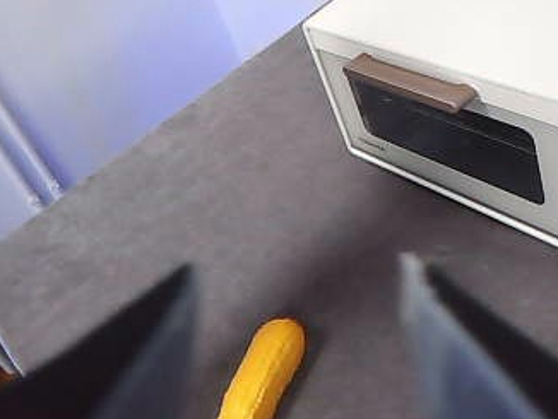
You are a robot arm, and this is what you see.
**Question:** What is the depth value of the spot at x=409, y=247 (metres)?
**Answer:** Approx. 0.767 metres

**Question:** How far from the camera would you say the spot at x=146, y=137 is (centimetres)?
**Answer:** Approx. 106.1 centimetres

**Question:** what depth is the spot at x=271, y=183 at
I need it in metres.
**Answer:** Approx. 0.908 metres

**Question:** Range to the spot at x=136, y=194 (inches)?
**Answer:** Approx. 38.6 inches

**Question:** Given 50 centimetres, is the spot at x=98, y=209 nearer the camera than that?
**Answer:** No

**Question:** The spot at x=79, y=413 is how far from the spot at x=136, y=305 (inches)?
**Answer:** Approx. 1.2 inches

